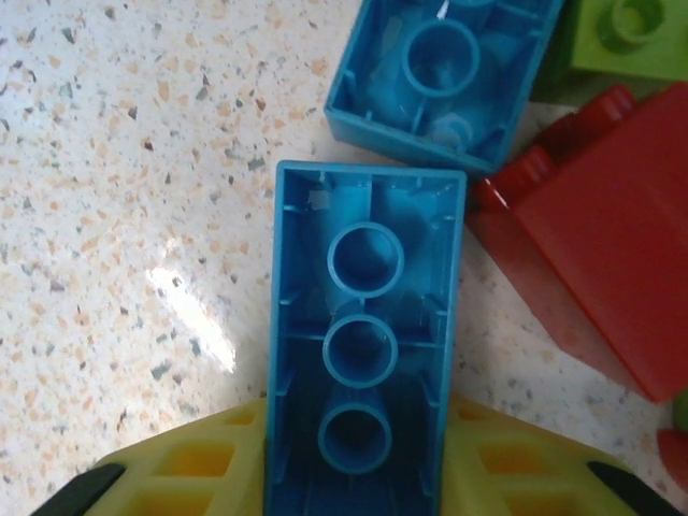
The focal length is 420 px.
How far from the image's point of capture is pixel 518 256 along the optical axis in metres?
0.075

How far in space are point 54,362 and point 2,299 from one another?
0.062 feet

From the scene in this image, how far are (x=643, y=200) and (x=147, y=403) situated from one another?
10.6 cm

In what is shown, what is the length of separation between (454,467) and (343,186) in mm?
54

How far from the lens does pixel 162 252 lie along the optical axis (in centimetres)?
9.5

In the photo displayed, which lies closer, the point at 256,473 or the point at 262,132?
the point at 256,473

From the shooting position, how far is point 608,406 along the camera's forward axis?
94mm

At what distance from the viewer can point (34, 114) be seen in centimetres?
9.5

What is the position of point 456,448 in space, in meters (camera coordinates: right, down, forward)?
(0.018, 0.031, 0.069)

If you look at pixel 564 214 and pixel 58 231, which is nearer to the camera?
pixel 564 214

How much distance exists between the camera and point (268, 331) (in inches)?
3.78

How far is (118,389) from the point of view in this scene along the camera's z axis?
97 millimetres

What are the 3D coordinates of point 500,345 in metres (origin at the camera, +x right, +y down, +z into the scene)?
(0.035, 0.019, 0.095)

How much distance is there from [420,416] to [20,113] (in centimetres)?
11.0

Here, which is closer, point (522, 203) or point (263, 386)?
point (522, 203)

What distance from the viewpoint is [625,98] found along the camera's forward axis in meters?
0.067

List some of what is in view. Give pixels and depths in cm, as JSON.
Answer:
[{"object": "long blue brick", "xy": [367, 344], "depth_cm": 8.3}]

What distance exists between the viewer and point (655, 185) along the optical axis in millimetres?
61
